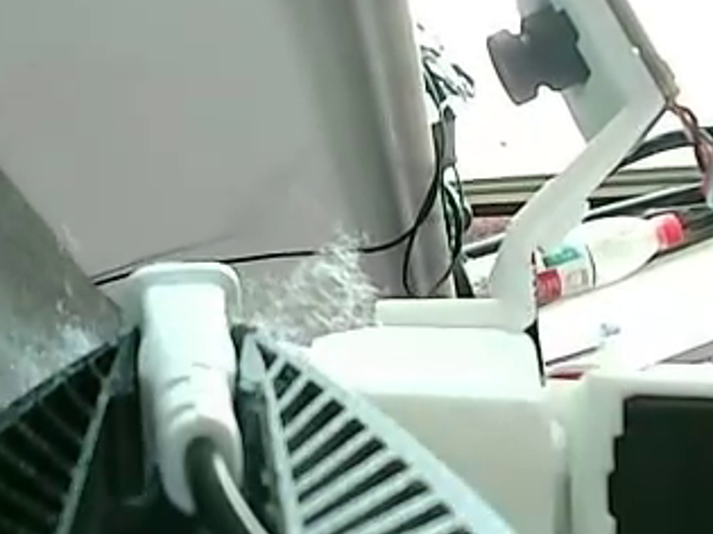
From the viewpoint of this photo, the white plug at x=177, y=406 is 11.3 centimetres away.
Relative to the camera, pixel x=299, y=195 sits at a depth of 74.1 centimetres.
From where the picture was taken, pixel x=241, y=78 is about 62.0 centimetres away.
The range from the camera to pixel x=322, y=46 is 62.0 centimetres.
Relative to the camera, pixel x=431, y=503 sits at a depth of 10.0 centimetres.
